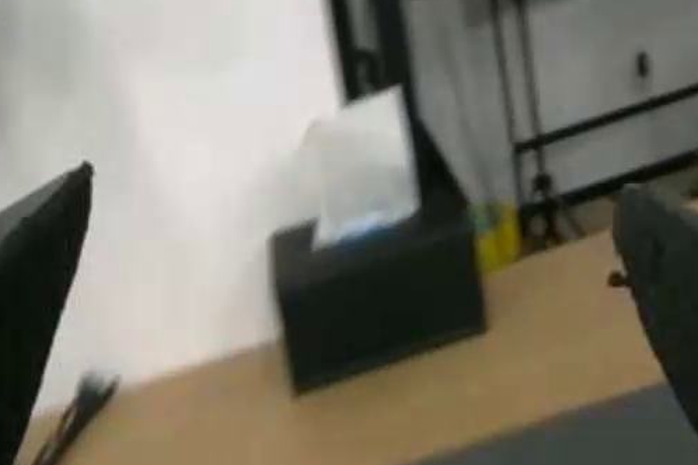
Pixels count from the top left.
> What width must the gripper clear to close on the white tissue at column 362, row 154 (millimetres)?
98 millimetres
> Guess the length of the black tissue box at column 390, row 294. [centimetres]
19.3 centimetres
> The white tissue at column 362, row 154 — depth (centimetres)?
67.7 centimetres
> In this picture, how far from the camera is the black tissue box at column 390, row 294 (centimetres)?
65.8 centimetres
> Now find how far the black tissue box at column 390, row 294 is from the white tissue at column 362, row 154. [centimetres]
10.7 centimetres
